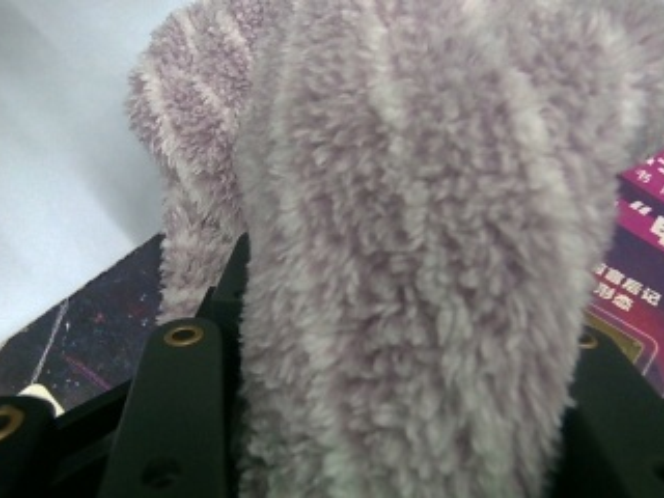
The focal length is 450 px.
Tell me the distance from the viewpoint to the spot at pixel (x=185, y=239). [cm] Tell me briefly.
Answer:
The estimated depth of the spot at pixel (x=185, y=239) from the camera is 9.4 cm.
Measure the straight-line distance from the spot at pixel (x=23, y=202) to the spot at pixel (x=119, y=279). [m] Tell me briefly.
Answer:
Straight-line distance, the spot at pixel (x=23, y=202) to the spot at pixel (x=119, y=279): 0.040 m.
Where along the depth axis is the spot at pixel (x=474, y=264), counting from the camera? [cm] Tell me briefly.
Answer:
The spot at pixel (x=474, y=264) sits 6.1 cm from the camera.
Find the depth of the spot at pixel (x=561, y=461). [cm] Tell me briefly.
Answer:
The spot at pixel (x=561, y=461) appears at a camera distance of 6.1 cm.
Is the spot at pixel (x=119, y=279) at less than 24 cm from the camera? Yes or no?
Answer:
Yes
